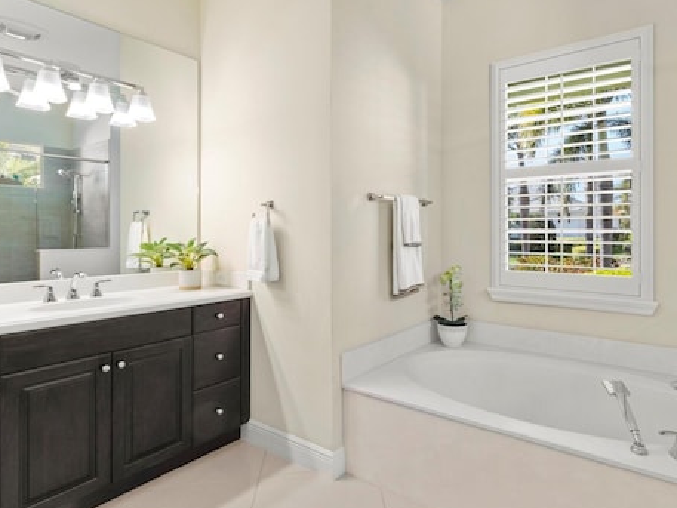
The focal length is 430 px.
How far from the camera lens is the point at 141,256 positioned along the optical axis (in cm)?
260

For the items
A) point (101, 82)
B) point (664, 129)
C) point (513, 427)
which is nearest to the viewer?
point (513, 427)

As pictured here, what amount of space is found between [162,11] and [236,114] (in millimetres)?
775

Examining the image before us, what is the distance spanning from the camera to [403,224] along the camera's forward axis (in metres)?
2.35

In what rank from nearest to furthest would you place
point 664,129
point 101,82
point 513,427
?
1. point 513,427
2. point 664,129
3. point 101,82

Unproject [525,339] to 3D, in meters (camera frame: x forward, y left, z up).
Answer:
(2.46, -1.12, -0.51)

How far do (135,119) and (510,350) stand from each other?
2561mm

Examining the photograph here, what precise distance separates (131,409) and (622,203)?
2583 millimetres

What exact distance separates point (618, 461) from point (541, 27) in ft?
7.33

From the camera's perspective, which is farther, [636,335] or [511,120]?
[511,120]

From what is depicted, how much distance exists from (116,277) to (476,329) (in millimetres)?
2120

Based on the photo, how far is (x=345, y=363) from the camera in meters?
2.17

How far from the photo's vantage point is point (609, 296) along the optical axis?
7.02 ft

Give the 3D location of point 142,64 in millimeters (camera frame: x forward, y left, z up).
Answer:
(2560, 1102, 1094)

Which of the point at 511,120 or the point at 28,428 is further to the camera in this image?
the point at 511,120

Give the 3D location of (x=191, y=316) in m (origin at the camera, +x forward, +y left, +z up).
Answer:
(2.26, 0.71, -0.30)

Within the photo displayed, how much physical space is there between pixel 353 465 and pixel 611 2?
2733mm

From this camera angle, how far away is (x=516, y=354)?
240 centimetres

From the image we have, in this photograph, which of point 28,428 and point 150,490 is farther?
point 150,490

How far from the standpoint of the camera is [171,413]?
2218 mm

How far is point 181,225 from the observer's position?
2742 mm

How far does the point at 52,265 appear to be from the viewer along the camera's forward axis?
233 centimetres

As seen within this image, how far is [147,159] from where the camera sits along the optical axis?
261cm
